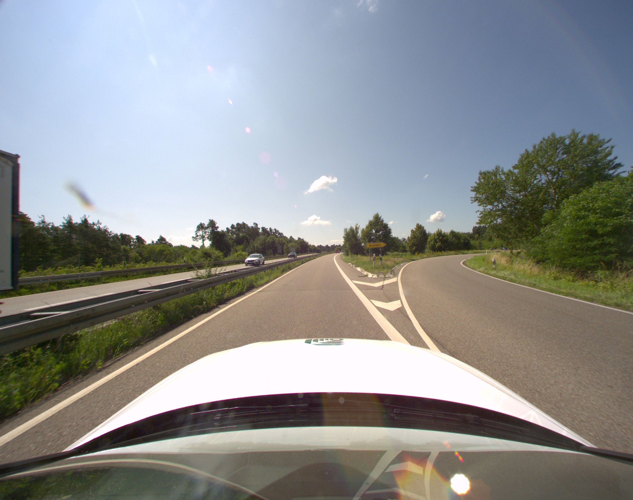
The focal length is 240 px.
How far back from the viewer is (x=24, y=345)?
2.81 m

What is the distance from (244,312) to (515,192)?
4518cm

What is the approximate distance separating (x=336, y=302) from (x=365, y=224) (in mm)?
29210

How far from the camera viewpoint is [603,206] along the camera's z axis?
14.7 m

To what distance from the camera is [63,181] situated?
6.44 m

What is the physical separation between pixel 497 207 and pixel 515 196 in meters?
2.35

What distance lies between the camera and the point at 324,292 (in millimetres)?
8912

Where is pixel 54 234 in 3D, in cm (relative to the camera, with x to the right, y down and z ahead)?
(-700, -36, 623)

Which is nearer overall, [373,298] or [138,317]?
[138,317]

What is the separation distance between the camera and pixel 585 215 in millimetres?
16638

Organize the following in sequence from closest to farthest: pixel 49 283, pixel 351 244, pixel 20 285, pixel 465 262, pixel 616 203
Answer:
pixel 20 285 < pixel 49 283 < pixel 616 203 < pixel 465 262 < pixel 351 244

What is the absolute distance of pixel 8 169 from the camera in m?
5.33

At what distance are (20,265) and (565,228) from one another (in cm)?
2869

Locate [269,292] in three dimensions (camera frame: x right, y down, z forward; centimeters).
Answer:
(-202, 172, 931)

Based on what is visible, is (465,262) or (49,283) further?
(465,262)

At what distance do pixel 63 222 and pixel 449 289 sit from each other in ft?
40.7

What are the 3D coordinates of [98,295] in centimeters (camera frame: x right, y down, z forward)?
(-959, 198, 1020)

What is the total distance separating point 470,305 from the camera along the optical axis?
21.5 feet

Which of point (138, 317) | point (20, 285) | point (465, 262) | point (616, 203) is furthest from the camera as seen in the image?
point (465, 262)

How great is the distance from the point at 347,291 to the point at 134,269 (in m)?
17.2

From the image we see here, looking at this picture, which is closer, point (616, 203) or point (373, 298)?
point (373, 298)

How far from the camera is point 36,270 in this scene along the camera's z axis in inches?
230

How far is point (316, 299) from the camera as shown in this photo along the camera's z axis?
772 centimetres
